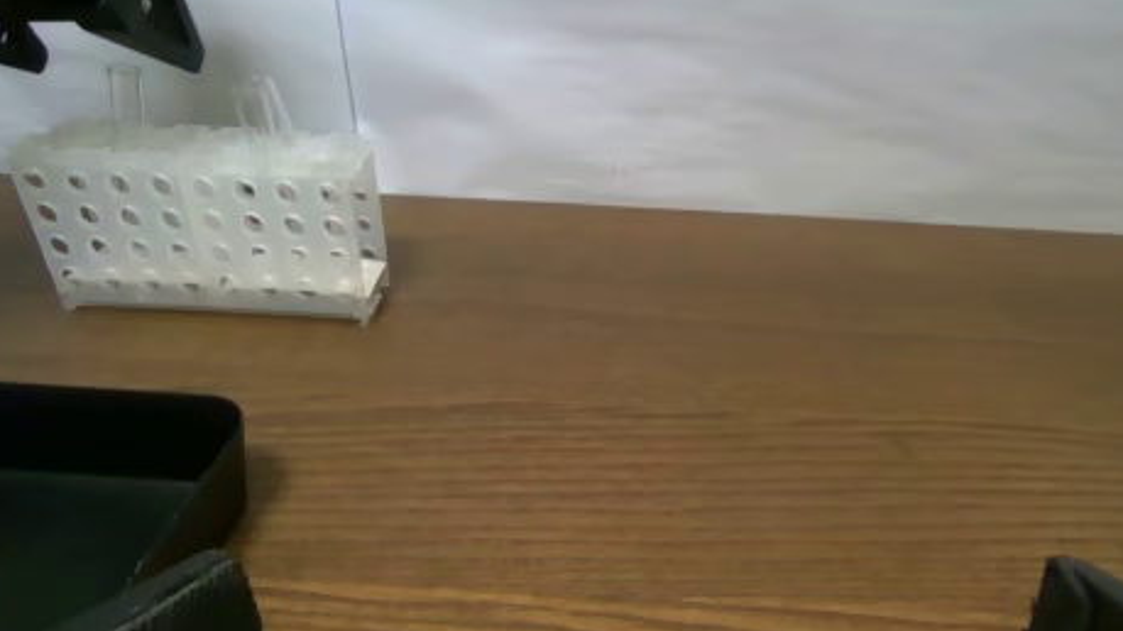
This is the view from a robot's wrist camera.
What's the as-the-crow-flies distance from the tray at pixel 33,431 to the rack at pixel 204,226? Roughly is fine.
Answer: About 6 in.
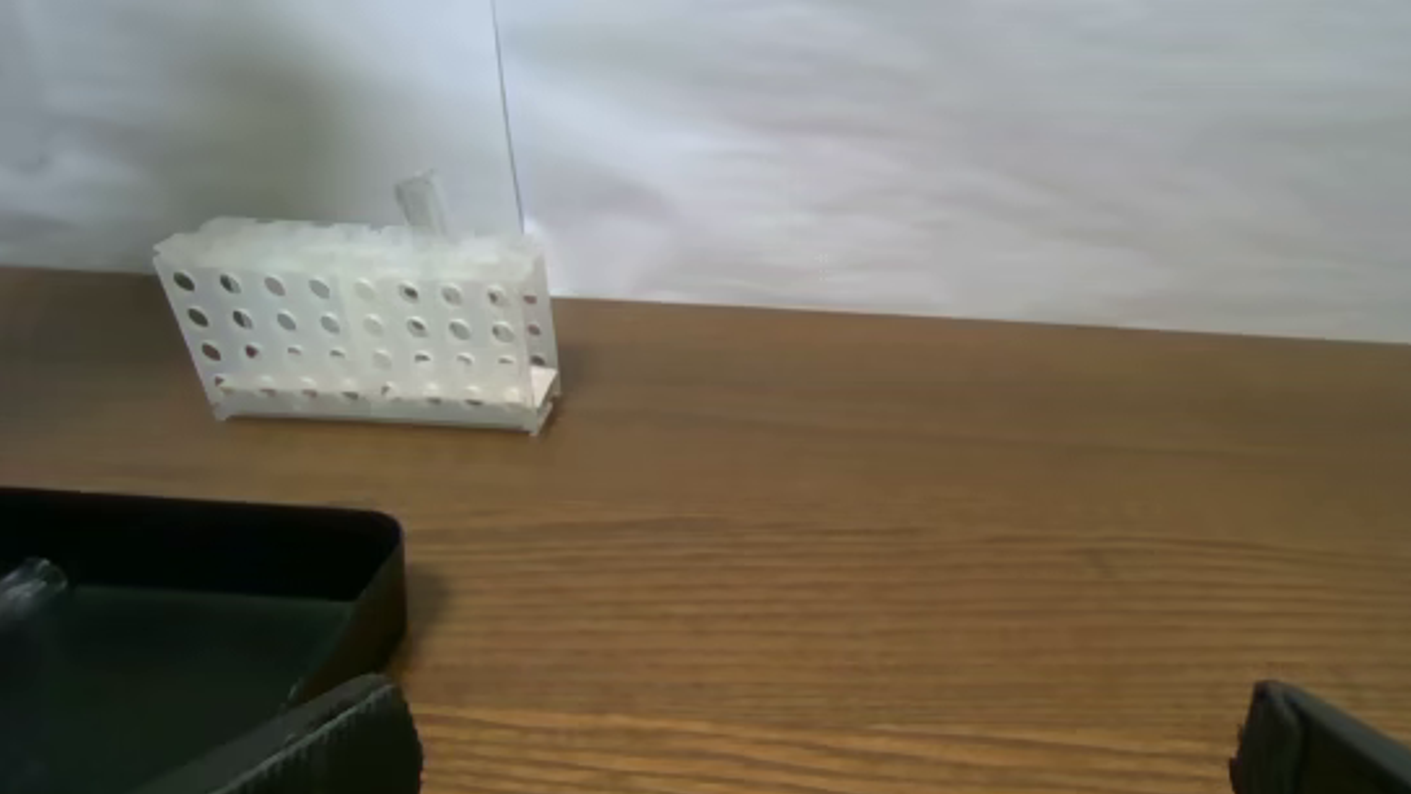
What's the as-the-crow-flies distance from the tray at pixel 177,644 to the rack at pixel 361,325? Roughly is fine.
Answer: About 7 in.
